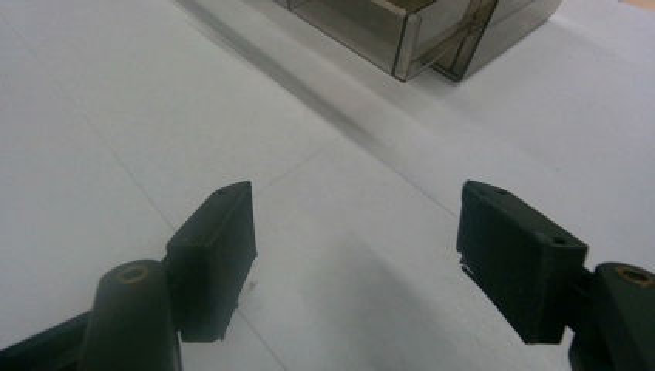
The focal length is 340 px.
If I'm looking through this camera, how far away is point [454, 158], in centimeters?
Roughly 16.9 cm.
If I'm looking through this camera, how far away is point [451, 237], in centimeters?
Roughly 14.3 cm.
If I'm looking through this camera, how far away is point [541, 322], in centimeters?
Roughly 6.9 cm.
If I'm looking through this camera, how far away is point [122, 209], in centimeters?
Roughly 14.0 cm.
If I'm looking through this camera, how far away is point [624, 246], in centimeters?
Roughly 14.7 cm.
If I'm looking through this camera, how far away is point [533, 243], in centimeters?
Roughly 6.8 cm.
